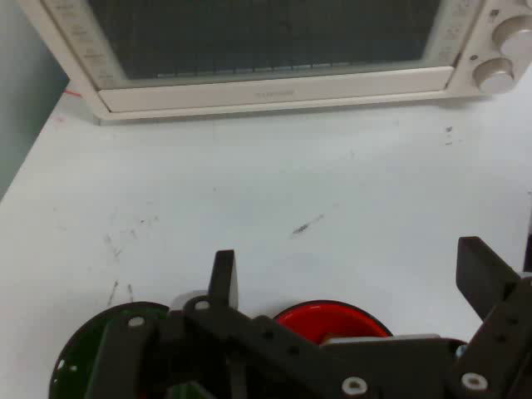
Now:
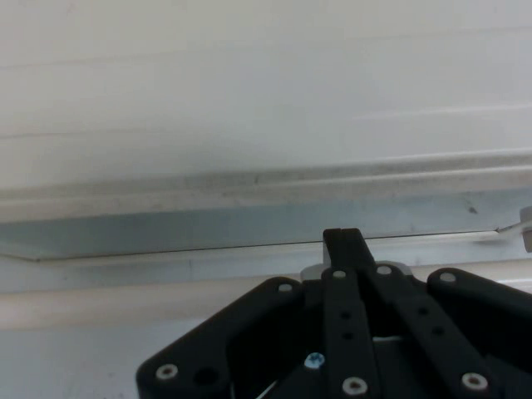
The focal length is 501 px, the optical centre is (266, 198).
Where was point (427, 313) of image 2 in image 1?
on the gripper
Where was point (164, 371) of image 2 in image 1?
on the gripper
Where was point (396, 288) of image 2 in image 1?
on the gripper
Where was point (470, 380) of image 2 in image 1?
on the gripper
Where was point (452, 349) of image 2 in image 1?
on the gripper
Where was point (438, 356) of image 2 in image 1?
on the gripper
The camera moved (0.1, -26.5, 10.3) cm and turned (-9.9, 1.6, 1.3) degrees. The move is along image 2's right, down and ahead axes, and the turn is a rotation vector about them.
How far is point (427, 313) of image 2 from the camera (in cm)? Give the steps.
In image 1: it moves with the camera, so can't triangulate
Depth ≈ 12.0 cm
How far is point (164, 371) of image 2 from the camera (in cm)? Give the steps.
In image 1: it moves with the camera, so can't triangulate
Depth ≈ 10.8 cm
